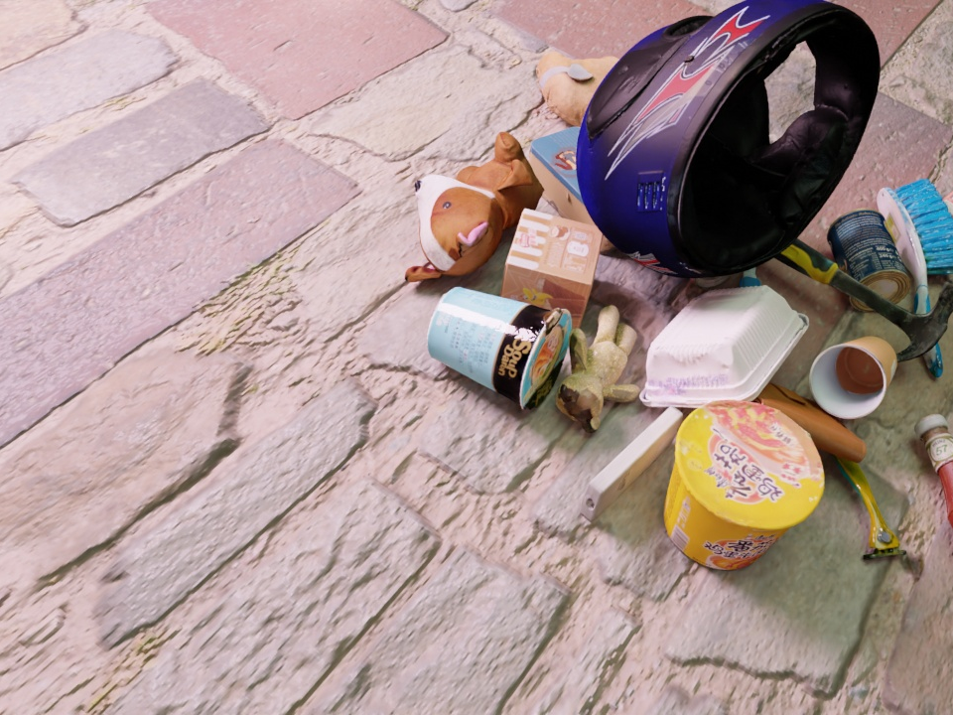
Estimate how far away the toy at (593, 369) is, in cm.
95.5
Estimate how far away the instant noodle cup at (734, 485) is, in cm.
84.8
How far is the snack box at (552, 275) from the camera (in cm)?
101.1
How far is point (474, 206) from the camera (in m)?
0.955
